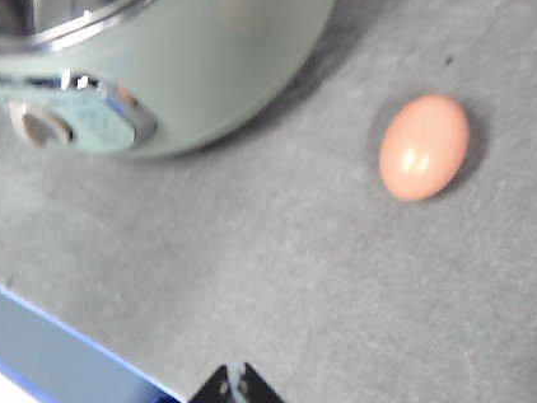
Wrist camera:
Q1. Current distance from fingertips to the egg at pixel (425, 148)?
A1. roughly 214 mm

